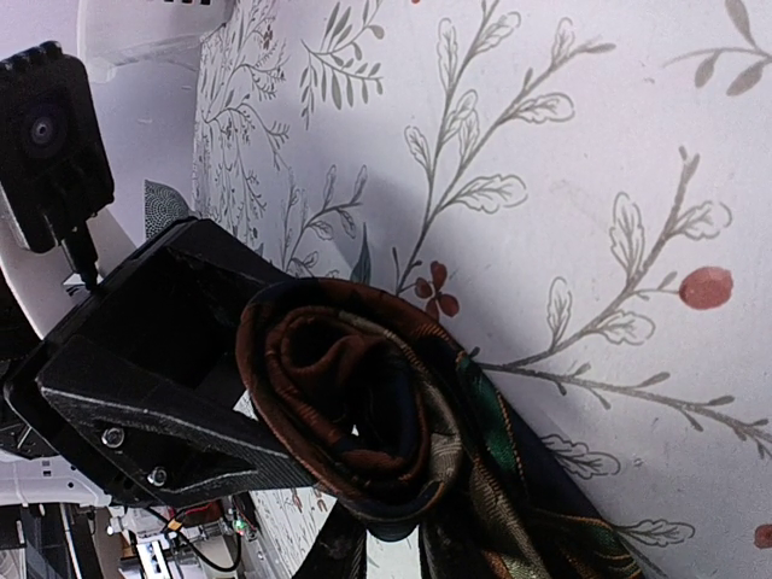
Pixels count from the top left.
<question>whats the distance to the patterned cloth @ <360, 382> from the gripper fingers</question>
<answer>I estimate 0.034 m.</answer>
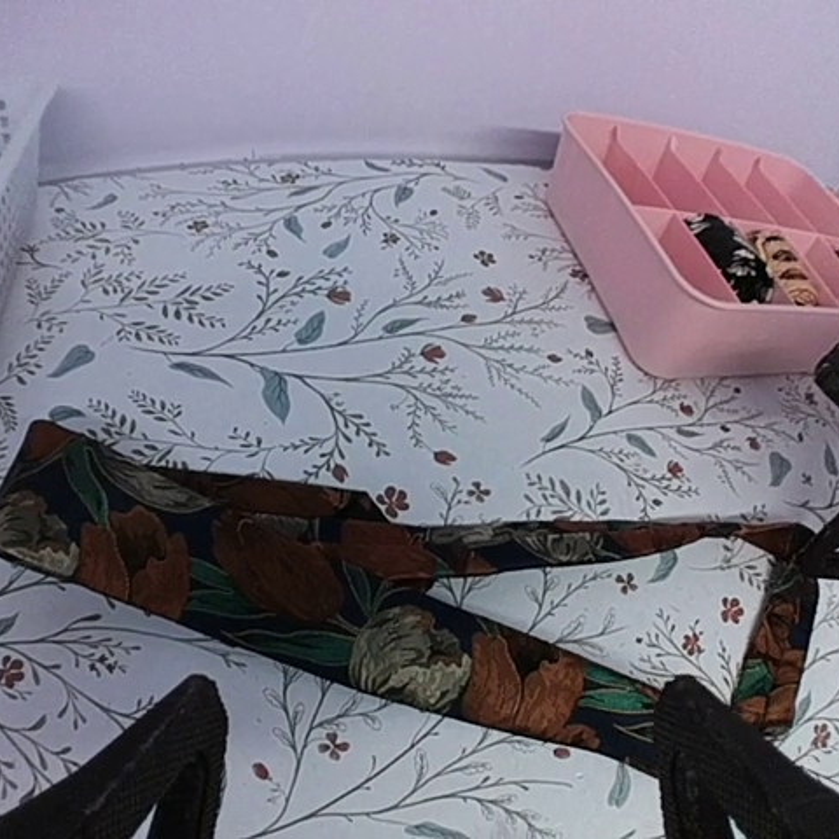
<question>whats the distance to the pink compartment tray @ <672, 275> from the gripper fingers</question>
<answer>I estimate 0.300 m.</answer>
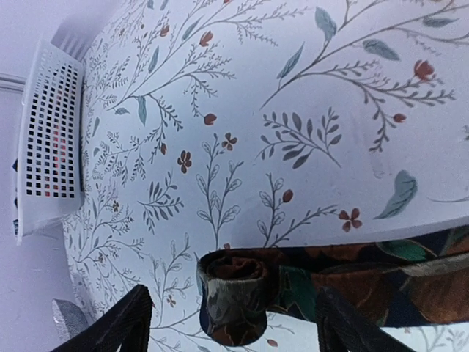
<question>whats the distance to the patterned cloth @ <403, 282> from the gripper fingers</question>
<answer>I estimate 0.078 m.</answer>
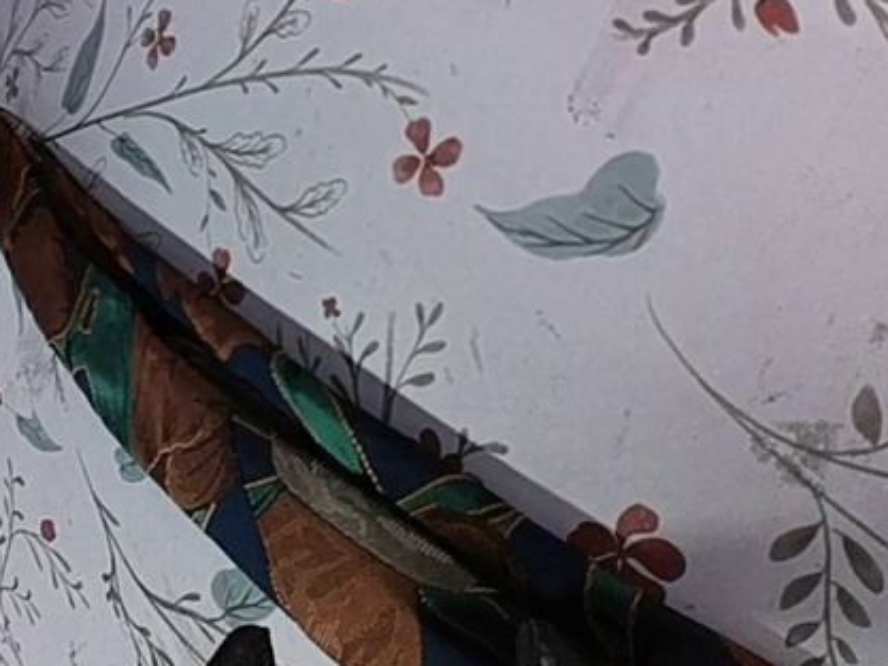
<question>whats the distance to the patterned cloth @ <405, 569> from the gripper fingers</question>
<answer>I estimate 0.020 m.</answer>
